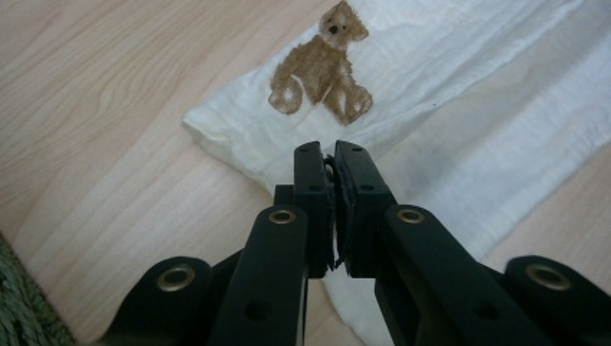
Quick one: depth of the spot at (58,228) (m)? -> 0.155 m
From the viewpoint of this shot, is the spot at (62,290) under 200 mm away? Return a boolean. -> true
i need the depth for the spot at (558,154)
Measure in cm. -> 16.2 cm
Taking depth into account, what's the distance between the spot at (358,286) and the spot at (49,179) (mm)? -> 168 mm
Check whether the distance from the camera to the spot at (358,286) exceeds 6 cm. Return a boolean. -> true
